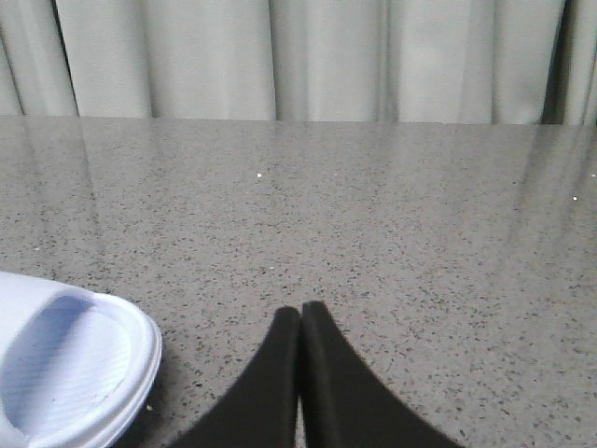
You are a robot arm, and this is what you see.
### From the viewpoint of this shot, is the spot at (x=323, y=105) under 1 metre away? Answer yes or no.
Yes.

### I want to know how far the spot at (x=437, y=274) is from the camera. Answer in m. Just the number.
0.283

### Quick check: how far is the spot at (x=323, y=105) from the spot at (x=480, y=415), in m? Just the number.
0.483

### Looking at this photo, is the spot at (x=562, y=42) or the spot at (x=227, y=341) farther from where the picture was taken?
spot at (x=562, y=42)

